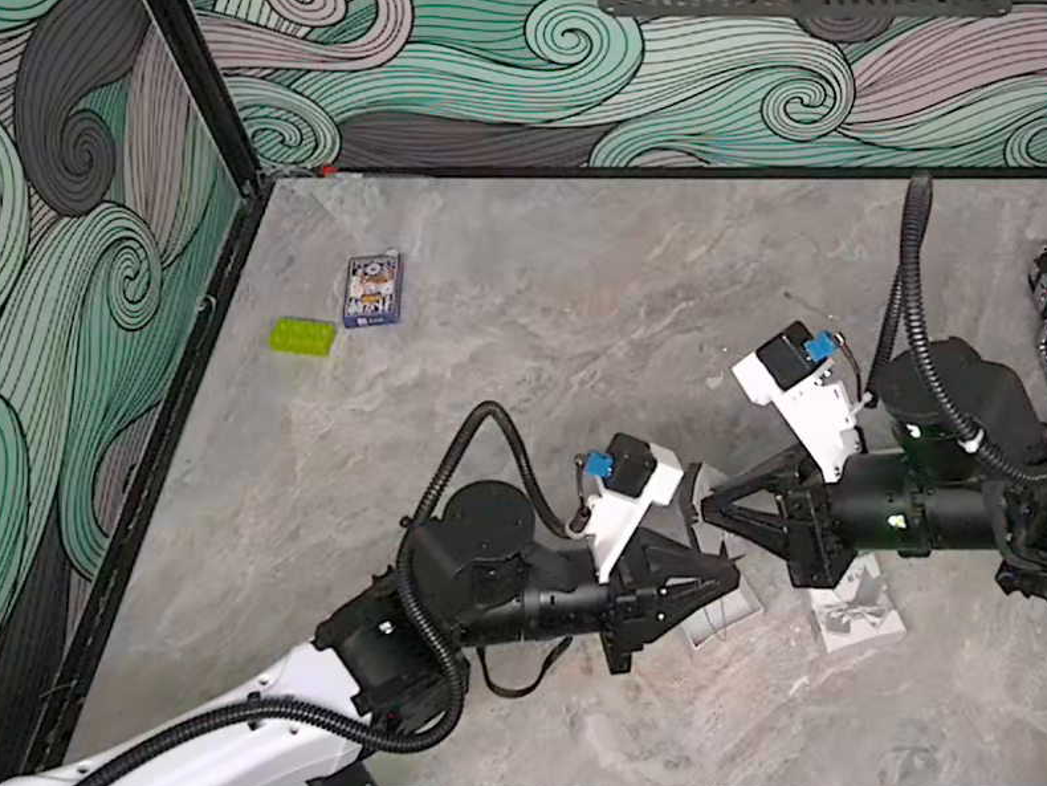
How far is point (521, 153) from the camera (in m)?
1.250
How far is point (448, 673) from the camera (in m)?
0.587
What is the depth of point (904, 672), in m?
0.845
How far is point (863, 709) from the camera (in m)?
0.825
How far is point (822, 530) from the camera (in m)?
0.560
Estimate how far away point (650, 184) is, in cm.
121.6
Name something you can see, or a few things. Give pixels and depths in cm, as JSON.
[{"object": "green toy building brick", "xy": [286, 337], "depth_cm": 105.4}, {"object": "blue playing card box", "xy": [373, 280], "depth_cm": 110.5}]
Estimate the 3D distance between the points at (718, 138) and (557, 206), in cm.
22.4
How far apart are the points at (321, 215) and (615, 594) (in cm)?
74.9
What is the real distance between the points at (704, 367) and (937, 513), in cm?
52.4
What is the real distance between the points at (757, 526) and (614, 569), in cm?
10.1
